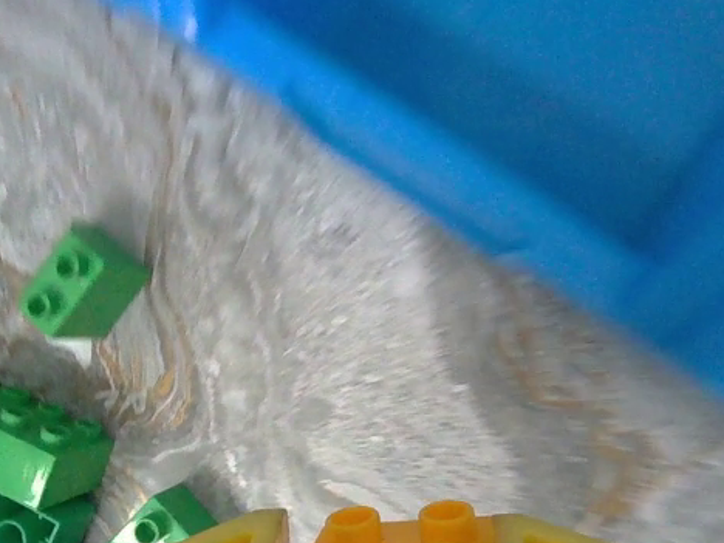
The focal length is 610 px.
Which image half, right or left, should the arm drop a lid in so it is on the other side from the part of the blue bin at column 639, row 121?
Left.
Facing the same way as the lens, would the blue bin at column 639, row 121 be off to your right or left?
Right.
